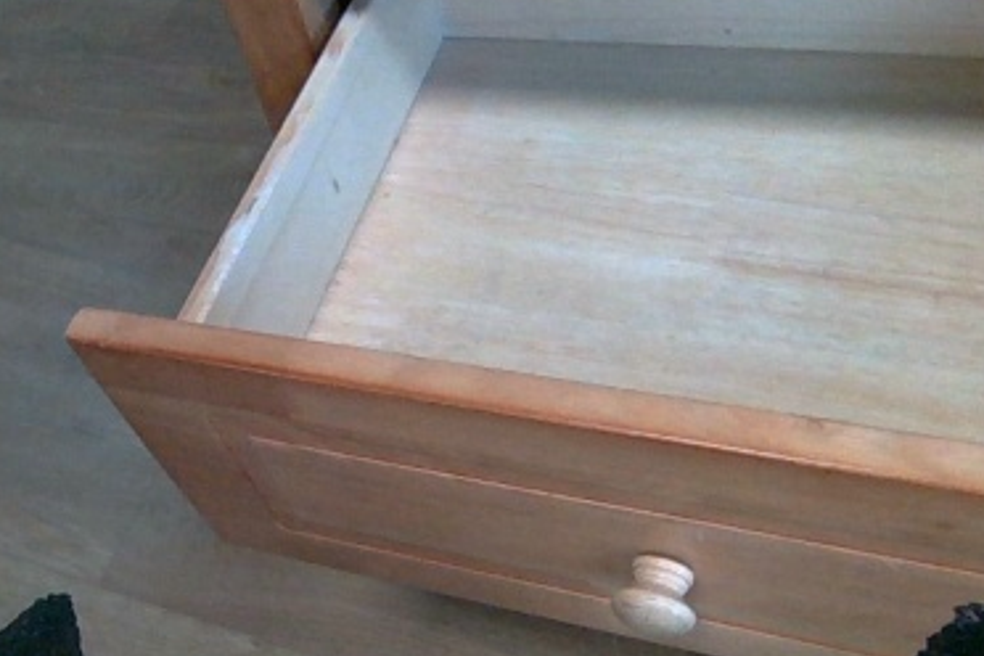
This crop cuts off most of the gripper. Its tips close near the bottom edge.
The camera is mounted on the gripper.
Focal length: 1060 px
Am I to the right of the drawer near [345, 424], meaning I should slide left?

Yep.

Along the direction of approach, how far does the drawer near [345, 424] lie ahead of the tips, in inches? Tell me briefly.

Still 7.6 inches.

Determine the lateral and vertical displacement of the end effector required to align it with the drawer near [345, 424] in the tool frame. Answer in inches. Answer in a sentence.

It's 1.0 inches to the left and 3.7 inches down in the gripper's frame.

